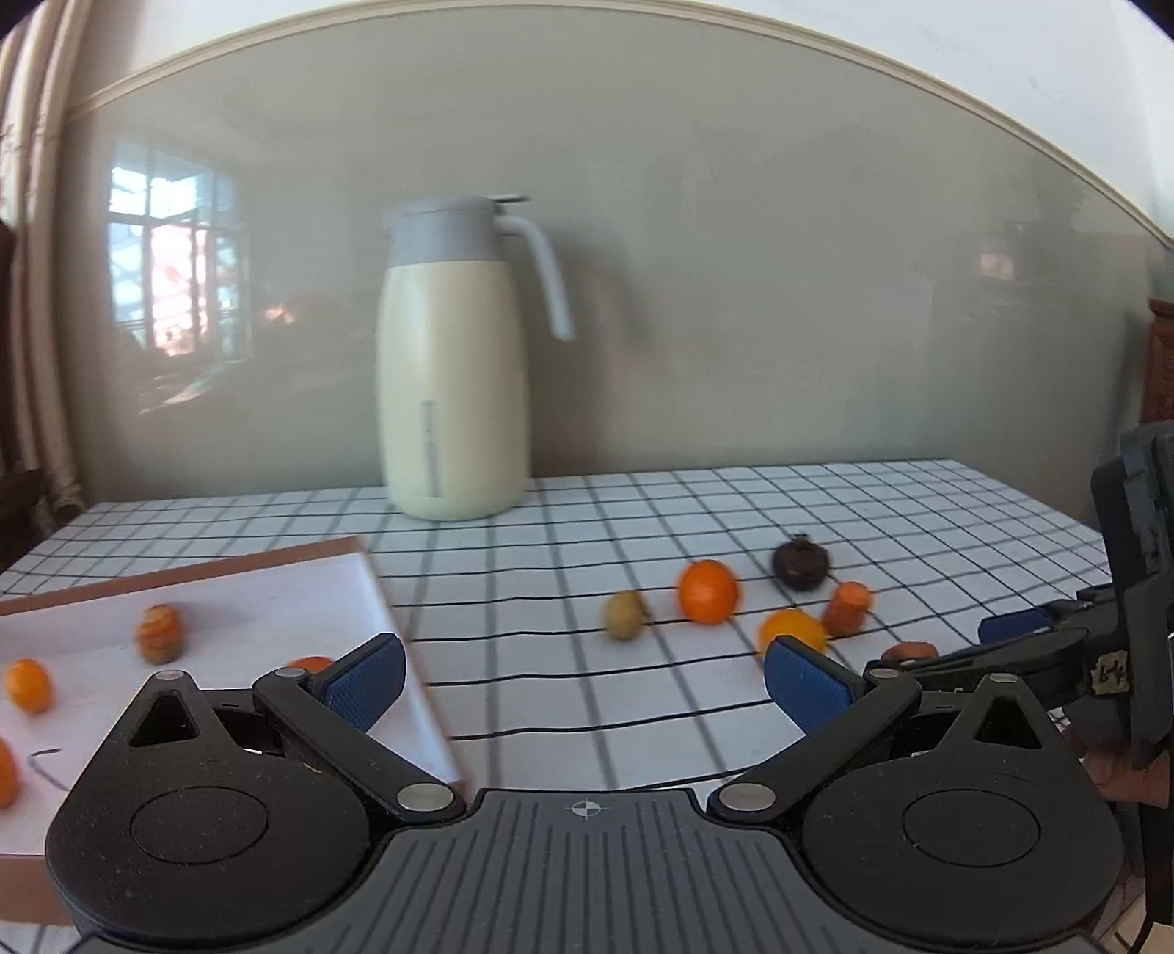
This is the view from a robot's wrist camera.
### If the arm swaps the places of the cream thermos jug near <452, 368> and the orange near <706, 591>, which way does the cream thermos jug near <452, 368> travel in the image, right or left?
right

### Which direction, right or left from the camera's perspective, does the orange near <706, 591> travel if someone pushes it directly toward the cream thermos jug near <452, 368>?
left

